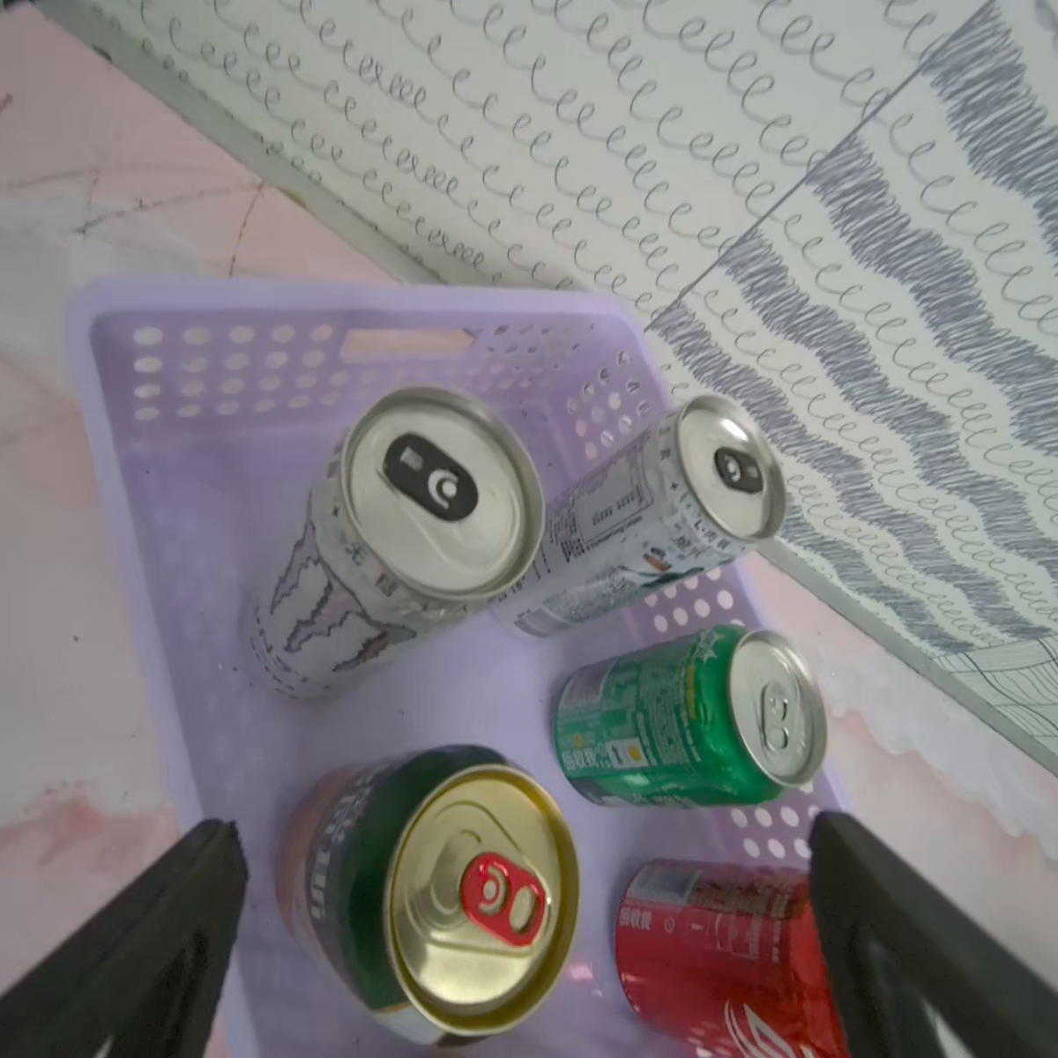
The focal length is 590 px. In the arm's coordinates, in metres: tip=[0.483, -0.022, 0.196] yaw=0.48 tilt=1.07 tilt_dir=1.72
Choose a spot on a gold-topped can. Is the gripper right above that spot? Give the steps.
Gold-topped can: at (426, 861)
Going straight down, the gripper lands at: (394, 859)
Offset right in the image ≈ 0.008 m
Offset up in the image ≈ 0.000 m
Image right, in the arm's axes = (cos(yaw), sin(yaw)) = (cos(0.48), sin(0.48)) = (0.887, 0.462)
Image up, in the arm's axes = (-sin(yaw), cos(yaw)) = (-0.462, 0.887)
Move = offset right * image right + offset up * image up = 0.008 * (0.887, 0.462) + 0.000 * (-0.462, 0.887) = (0.007, 0.004) m
Target = tip + move = (0.483, -0.022) + (0.007, 0.004) = (0.490, -0.018) m
Length of the move = sqrt(0.007^2 + 0.004^2) = 0.008 m
Lined up (within 0.02 m)? 0.008 < 0.02, so yes
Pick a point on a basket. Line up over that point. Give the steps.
Basket: at (227, 372)
Going straight down, the gripper lands at: (394, 859)
Offset right in the image ≈ -0.066 m
Offset up in the image ≈ 0.159 m
Image right, in the arm's axes = (cos(yaw), sin(yaw)) = (cos(0.48), sin(0.48)) = (0.887, 0.462)
Image up, in the arm's axes = (-sin(yaw), cos(yaw)) = (-0.462, 0.887)
Move = offset right * image right + offset up * image up = -0.066 * (0.887, 0.462) + 0.159 * (-0.462, 0.887) = (-0.132, 0.111) m
Target = tip + move = (0.483, -0.022) + (-0.132, 0.111) = (0.351, 0.089) m
Length of the move = sqrt((-0.132)^2 + 0.111^2) = 0.172 m
Lined up to begin with (within 0.02 m)? 0.172 >= 0.02, so no
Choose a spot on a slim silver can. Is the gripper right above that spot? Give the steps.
Slim silver can: at (685, 497)
Going straight down, the gripper lands at: (394, 859)
Offset right in the image ≈ 0.079 m
Offset up in the image ≈ 0.101 m
Image right, in the arm's axes = (cos(yaw), sin(yaw)) = (cos(0.48), sin(0.48)) = (0.887, 0.462)
Image up, in the arm's axes = (-sin(yaw), cos(yaw)) = (-0.462, 0.887)
Move = offset right * image right + offset up * image up = 0.079 * (0.887, 0.462) + 0.101 * (-0.462, 0.887) = (0.023, 0.126) m
Target = tip + move = (0.483, -0.022) + (0.023, 0.126) = (0.506, 0.104) m
Length of the move = sqrt(0.023^2 + 0.126^2) = 0.128 m
Lined up (within 0.02 m)? 0.128 >= 0.02, so no
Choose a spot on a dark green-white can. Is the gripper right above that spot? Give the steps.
Dark green-white can: at (690, 721)
Going straight down, the gripper lands at: (394, 859)
Offset right in the image ≈ 0.115 m
Offset up in the image ≈ 0.044 m
Image right, in the arm's axes = (cos(yaw), sin(yaw)) = (cos(0.48), sin(0.48)) = (0.887, 0.462)
Image up, in the arm's axes = (-sin(yaw), cos(yaw)) = (-0.462, 0.887)
Move = offset right * image right + offset up * image up = 0.115 * (0.887, 0.462) + 0.044 * (-0.462, 0.887) = (0.082, 0.092) m
Target = tip + move = (0.483, -0.022) + (0.082, 0.092) = (0.565, 0.070) m
Length of the move = sqrt(0.082^2 + 0.092^2) = 0.123 m
Lined up (within 0.02 m)? 0.123 >= 0.02, so no
